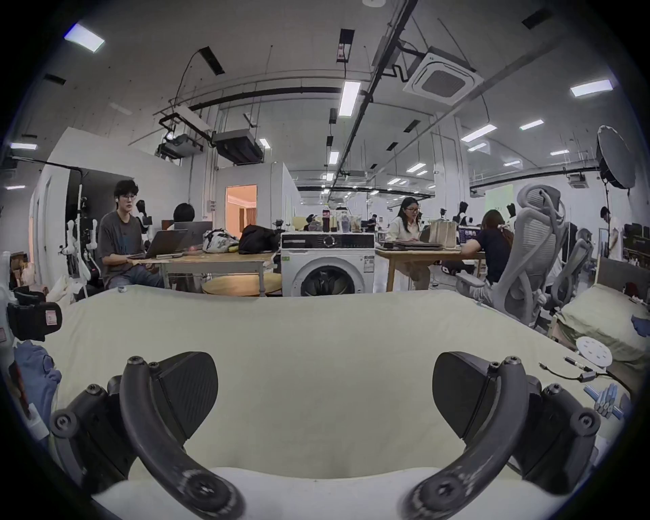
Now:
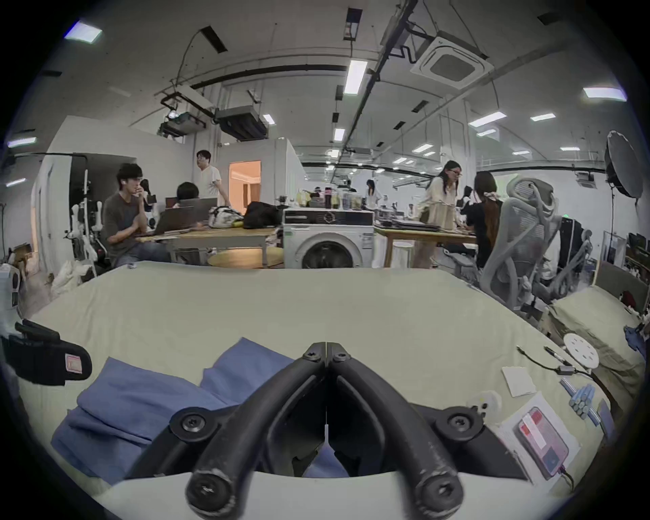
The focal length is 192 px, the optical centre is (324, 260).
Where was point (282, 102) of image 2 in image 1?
[277, 126]
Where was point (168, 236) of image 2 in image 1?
[161, 259]
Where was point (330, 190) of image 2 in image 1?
[328, 212]
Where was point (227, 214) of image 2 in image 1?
[222, 239]
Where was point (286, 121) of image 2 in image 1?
[282, 145]
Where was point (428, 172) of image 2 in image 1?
[422, 191]
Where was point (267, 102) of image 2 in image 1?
[263, 126]
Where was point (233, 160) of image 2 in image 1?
[229, 184]
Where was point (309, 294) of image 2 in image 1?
[312, 325]
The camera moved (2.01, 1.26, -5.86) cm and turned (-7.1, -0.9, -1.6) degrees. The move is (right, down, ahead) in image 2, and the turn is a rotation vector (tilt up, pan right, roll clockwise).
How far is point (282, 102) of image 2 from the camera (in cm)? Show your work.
Same point in image 1: (277, 126)
Lens distortion: too large to triangulate
Depth by eye ≈ 511.0 cm
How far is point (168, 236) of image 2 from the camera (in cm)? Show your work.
Same point in image 1: (161, 259)
Lens distortion: too large to triangulate
Depth by eye ≈ 89.1 cm
